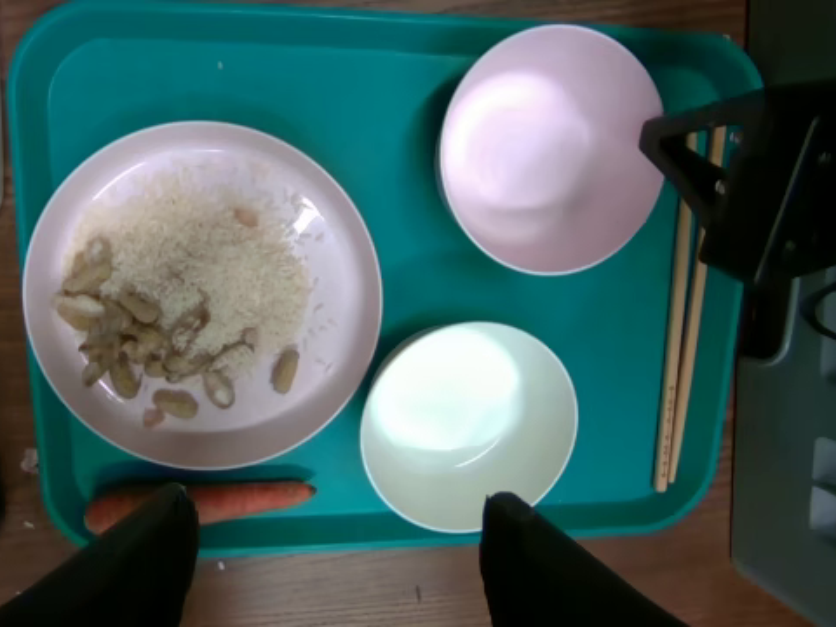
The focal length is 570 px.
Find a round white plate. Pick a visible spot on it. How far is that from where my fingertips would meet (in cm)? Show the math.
Where the fingertips would meet: at (335, 515), depth ≈ 9.5 cm
Round white plate: at (229, 438), depth ≈ 32.5 cm
Forward = object depth − fingertip depth = 32.5 − 9.5 = 23.0 cm
Right of the fingertips ≈ -6.3 cm
Down from the fingertips ≈ 3.7 cm
Total distance = √(forward² + right² + down²) = √(23.0² + (-6.3)² + 3.7²) = 24.1 cm
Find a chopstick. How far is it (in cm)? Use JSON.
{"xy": [678, 444], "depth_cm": 36.6}
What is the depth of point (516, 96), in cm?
31.2
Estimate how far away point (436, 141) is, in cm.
31.4
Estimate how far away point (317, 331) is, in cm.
32.4
